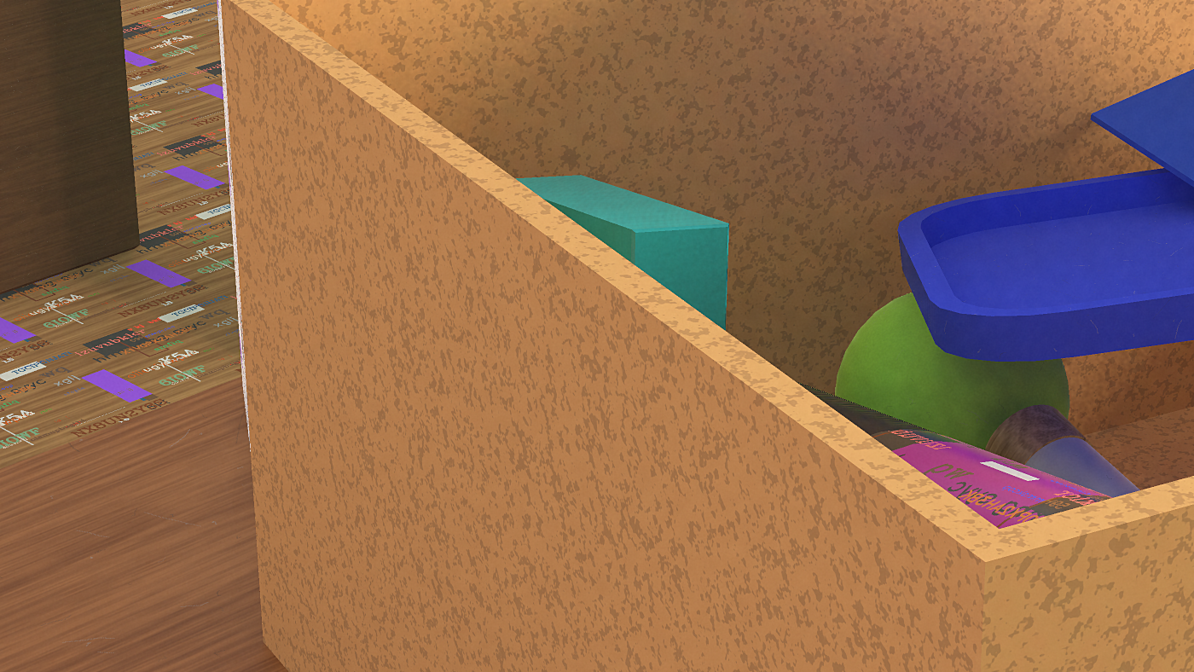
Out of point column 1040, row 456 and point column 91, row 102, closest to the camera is point column 1040, row 456.
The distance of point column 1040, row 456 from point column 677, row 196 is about 15 cm.
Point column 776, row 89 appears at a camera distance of 101 cm.
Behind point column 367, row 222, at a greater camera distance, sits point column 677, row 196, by 16 cm.
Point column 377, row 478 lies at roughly 88 cm from the camera.
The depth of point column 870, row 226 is 105 cm.
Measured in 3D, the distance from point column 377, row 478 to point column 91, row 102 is 204 cm.
